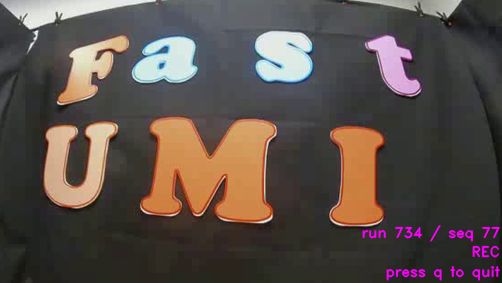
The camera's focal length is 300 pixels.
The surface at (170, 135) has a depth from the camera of 824 mm.
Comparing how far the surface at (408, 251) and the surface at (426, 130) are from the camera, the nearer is the surface at (408, 251).
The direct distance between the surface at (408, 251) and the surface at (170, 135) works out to 766 mm.
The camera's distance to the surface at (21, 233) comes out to 783 mm.
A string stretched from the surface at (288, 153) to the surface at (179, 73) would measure 451 mm.
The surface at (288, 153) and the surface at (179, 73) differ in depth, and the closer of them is the surface at (288, 153).
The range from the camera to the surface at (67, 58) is 1012 mm.
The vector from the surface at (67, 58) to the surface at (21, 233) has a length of 818 mm.
